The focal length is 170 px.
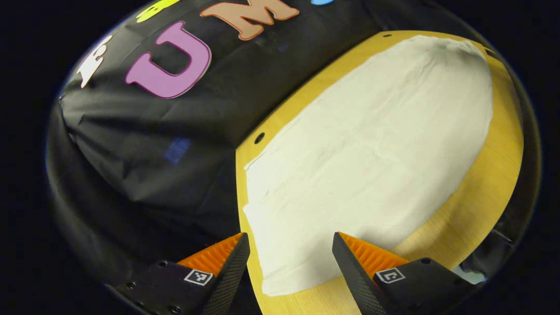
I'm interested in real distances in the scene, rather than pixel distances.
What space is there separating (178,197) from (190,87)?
50.3 centimetres

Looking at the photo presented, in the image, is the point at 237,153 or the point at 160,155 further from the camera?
the point at 237,153

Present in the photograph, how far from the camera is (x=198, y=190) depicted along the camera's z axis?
2.148 ft

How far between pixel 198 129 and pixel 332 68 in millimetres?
631

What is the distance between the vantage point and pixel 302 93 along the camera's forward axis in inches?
24.67

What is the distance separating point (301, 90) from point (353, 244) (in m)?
0.672

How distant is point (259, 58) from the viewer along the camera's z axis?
1.751 ft

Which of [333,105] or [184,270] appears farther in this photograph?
[333,105]

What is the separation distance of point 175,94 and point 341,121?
22.61 inches

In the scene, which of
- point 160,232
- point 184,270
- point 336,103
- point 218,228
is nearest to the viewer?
point 184,270

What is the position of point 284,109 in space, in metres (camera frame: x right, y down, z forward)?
(0.018, -0.217, 0.639)

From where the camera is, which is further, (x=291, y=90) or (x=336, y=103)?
(x=291, y=90)

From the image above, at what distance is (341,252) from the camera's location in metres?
0.106

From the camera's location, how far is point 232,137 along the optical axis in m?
0.699

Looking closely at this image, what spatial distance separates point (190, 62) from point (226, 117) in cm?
30.5

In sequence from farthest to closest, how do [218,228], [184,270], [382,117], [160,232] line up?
[218,228] → [160,232] → [382,117] → [184,270]

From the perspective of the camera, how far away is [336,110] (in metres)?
0.370

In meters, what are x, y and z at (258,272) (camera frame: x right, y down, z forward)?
(-0.045, 0.243, 0.242)

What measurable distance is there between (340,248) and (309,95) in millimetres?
589

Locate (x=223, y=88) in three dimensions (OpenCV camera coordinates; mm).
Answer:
(-216, -299, 558)

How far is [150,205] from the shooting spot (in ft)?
1.689

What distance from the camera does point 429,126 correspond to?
171mm

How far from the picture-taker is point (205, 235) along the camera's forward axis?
2.096 ft
